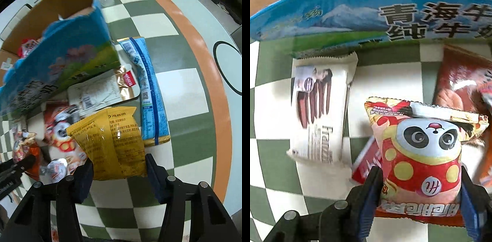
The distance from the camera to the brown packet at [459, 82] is 147 mm.
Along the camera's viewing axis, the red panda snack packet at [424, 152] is 88 mm out.
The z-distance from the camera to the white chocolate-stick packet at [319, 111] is 179 mm.
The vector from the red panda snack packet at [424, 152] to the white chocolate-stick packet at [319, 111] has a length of 123 mm.
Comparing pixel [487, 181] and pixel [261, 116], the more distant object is pixel [261, 116].
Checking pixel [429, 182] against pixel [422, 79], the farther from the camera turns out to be pixel [422, 79].
